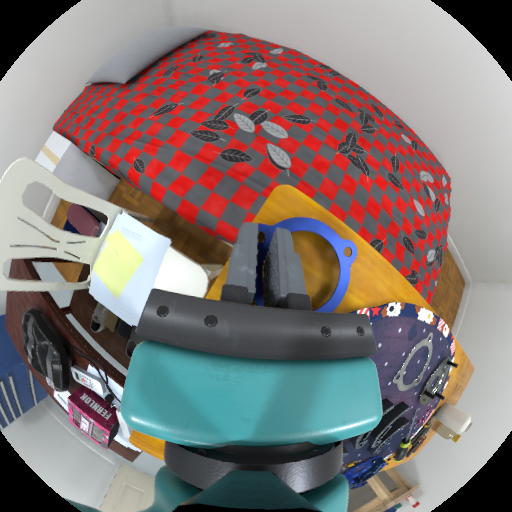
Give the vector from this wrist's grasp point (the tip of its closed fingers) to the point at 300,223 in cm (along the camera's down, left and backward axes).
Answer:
(-1.9, -3.1, -1.2)

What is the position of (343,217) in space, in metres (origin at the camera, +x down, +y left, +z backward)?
(-0.113, -0.257, -0.500)

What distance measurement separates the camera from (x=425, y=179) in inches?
22.57

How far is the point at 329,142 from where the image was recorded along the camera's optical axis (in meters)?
0.51

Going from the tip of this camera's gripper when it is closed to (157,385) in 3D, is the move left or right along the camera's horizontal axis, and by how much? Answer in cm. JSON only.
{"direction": "left", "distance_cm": 3.3}

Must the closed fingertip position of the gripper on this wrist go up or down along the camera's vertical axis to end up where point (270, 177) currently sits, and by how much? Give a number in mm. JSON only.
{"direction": "up", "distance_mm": 210}

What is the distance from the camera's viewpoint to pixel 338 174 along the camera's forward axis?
506 millimetres

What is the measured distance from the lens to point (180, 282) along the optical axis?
0.50 metres

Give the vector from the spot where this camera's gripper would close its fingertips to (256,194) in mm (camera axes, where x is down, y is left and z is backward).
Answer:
(-156, 2, -346)

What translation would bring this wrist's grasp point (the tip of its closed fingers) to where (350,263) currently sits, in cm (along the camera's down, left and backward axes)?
(1.3, -7.9, -1.7)

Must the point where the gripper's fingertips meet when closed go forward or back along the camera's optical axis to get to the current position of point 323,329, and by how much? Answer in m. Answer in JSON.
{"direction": "back", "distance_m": 0.066}

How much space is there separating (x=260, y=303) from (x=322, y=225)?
0.263ft

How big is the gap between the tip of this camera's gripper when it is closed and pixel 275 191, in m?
0.06

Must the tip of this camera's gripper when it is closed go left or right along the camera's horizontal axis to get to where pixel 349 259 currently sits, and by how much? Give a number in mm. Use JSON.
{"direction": "right", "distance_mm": 77}

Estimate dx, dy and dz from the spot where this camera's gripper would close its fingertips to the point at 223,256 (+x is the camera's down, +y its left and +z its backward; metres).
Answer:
(0.009, 0.161, -0.761)

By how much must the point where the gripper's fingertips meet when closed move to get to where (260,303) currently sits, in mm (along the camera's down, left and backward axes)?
(43, 0, -9)

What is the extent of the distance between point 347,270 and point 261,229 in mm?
82

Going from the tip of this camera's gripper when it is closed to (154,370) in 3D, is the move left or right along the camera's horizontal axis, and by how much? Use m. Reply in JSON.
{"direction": "left", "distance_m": 0.034}

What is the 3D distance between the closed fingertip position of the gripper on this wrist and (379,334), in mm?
167

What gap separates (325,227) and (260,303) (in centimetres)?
8.1
